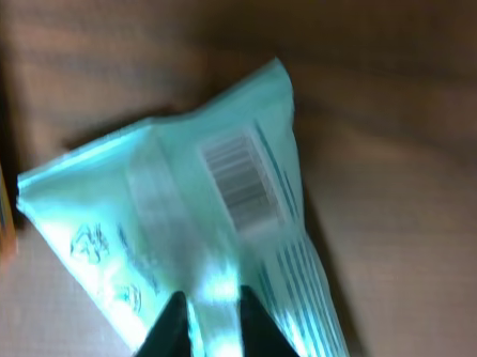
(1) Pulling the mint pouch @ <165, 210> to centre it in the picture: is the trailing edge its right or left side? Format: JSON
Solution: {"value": "left"}
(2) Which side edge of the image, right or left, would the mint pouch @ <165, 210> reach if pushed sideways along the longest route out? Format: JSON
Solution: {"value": "right"}
